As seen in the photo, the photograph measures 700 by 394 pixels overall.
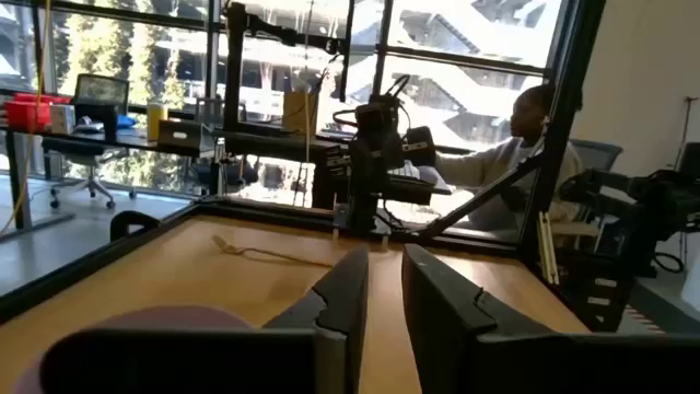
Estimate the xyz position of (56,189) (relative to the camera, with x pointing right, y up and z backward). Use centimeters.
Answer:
(-255.3, 9.2, -300.9)

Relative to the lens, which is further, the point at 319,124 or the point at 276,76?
the point at 276,76

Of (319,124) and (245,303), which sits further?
(319,124)

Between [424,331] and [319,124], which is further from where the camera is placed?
[319,124]

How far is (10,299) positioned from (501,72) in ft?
10.867

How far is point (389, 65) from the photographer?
303.9 cm

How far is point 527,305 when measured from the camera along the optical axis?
1.867ft

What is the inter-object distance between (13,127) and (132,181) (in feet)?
5.376

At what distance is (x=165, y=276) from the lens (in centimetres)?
49.8

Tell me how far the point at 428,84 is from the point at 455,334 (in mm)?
3222

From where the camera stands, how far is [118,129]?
202.2 cm

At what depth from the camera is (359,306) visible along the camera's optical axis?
67mm

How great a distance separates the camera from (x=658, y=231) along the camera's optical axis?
727 mm

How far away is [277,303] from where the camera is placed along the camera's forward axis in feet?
1.542

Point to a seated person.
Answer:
(514, 148)

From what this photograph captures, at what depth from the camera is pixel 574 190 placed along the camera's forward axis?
79.5cm

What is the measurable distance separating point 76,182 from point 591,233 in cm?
380.7

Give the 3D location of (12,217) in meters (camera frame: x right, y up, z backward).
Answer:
(-2.271, -0.111, -2.337)
